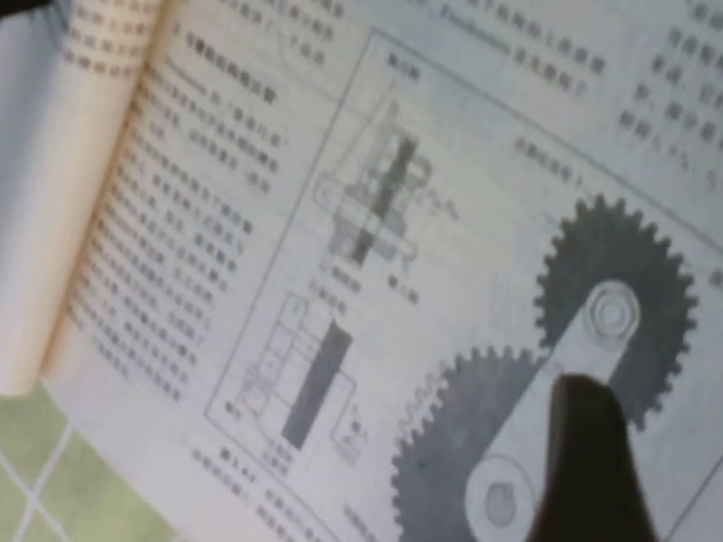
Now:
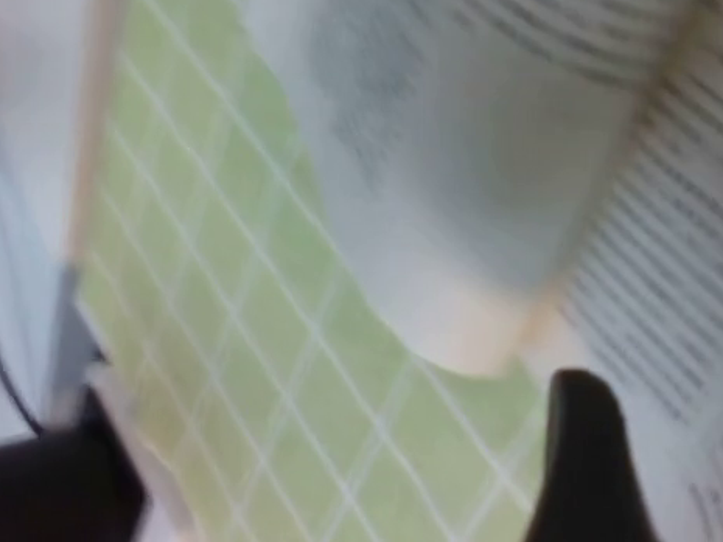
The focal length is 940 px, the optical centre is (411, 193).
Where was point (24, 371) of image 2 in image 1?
out of view
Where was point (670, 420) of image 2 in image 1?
[169, 402]
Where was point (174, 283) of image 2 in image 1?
out of view
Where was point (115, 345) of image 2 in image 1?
out of view
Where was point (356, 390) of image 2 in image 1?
out of view
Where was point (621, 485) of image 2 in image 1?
on the gripper
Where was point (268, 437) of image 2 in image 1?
out of view
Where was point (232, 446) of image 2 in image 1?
out of view
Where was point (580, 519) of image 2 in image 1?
on the gripper
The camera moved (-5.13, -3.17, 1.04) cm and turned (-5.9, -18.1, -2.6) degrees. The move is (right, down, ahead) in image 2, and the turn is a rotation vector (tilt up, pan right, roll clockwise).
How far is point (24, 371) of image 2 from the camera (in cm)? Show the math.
Match in image 1: out of view, so can't triangulate
Estimated depth ~ 62.8 cm
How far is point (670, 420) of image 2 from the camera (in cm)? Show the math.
Match in image 1: (169, 402)
Lens distortion: small
With the camera's turn undone = (169, 402) rotated by (5.9, 18.1, 2.6) degrees = (466, 293)
Disparity in x = 466 - 670 = -204 px
Pixels from centre = 466 - 411 = 55 px
Depth = (focal length * move right - pixels from centre * move ahead) / disparity = (940 * (-5.13) - 55 * 1.04) / (-204) = (-4822.2 - 57.2) / (-204) = -4879.4 / (-204) = 23.9 cm
